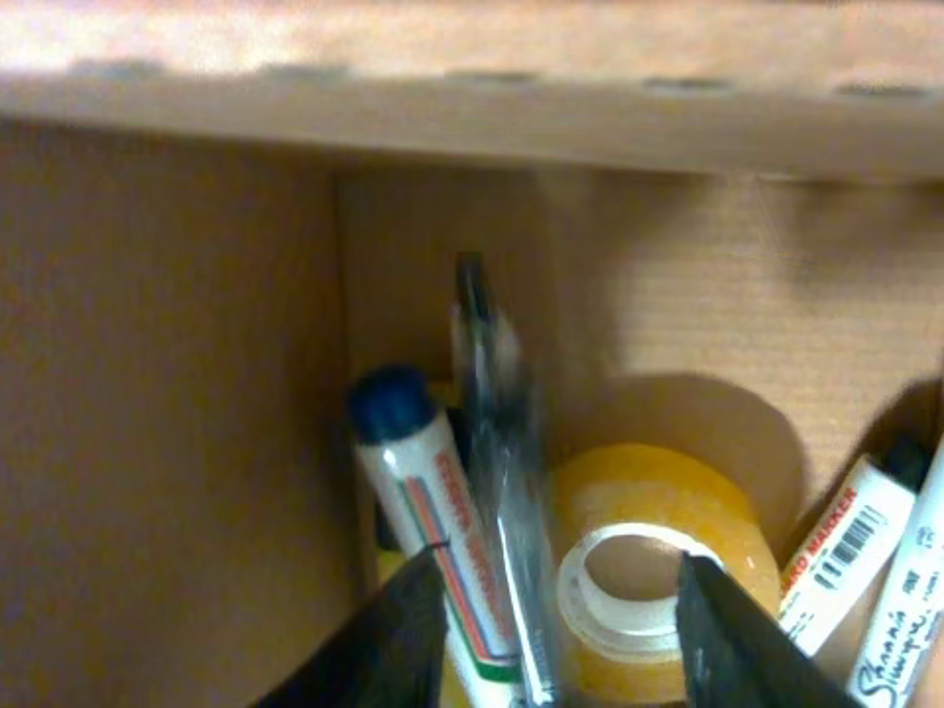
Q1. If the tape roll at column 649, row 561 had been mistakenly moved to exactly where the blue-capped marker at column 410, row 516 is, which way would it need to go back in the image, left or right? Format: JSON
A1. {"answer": "right"}

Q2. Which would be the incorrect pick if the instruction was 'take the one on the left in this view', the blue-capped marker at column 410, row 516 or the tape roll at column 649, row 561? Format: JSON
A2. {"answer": "the tape roll"}

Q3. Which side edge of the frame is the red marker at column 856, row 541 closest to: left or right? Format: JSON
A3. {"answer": "right"}

